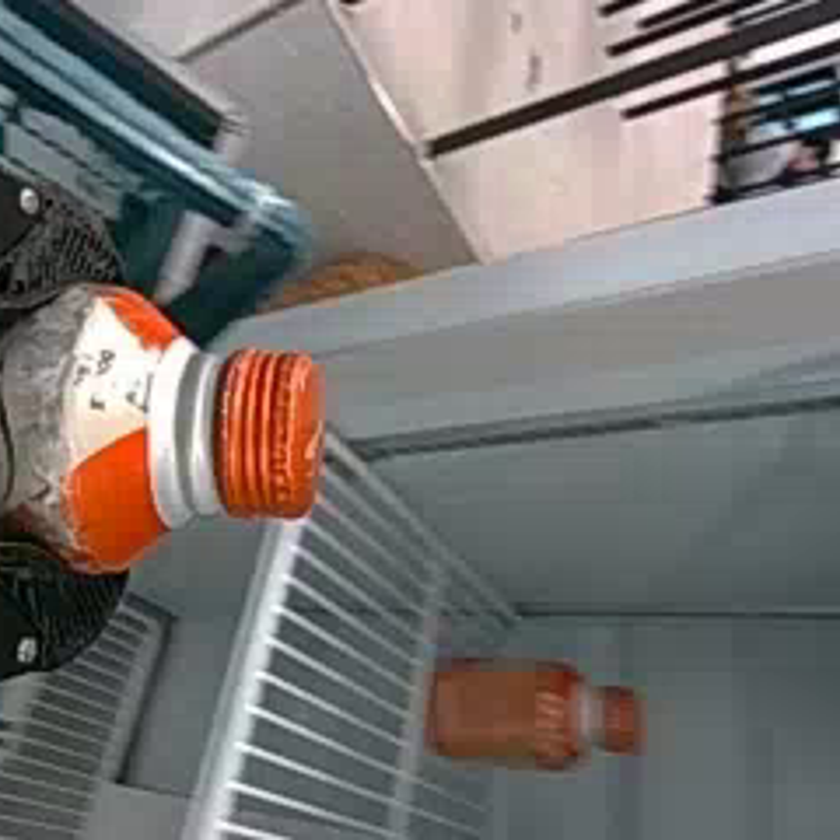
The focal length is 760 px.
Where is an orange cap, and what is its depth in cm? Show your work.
Location: (267, 446)
Endpoints: (271, 355), (271, 516)
Size in pixels = 516 - 355 = 161 px
True size ≈ 3.6 cm
Distance from the camera = focal length · true size / size in pixels = 760 · 3.6 / 161 = 17.0 cm
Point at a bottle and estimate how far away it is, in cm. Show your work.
Location: (516, 715)
Endpoints: (428, 715), (638, 715)
Size in pixels = 638 - 428 = 210 px
True size ≈ 12.7 cm
Distance from the camera = focal length · true size / size in pixels = 760 · 12.7 / 210 = 46.0 cm
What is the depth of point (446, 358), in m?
0.375
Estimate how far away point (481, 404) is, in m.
0.403
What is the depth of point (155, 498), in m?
0.166
